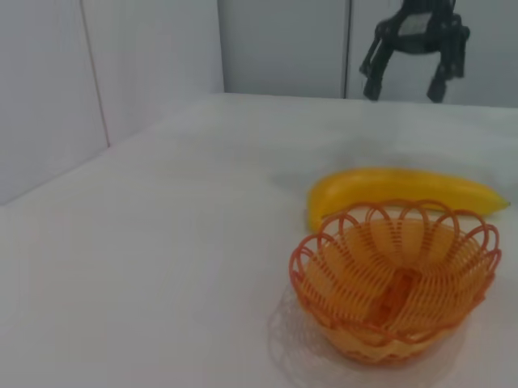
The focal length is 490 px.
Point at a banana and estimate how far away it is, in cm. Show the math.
Position in the image: (401, 190)
Edge pixels: (306, 203), (485, 186)
Size in the image = √((485 − 306)² + (203 − 186)²) = 180 px
Real size ≈ 17.1 cm
Depth = focal length × real size / size in the image = 490 × 17.1 / 180 = 46.5 cm
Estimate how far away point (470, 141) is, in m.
0.650
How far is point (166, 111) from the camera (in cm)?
80.3
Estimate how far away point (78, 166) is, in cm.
63.6
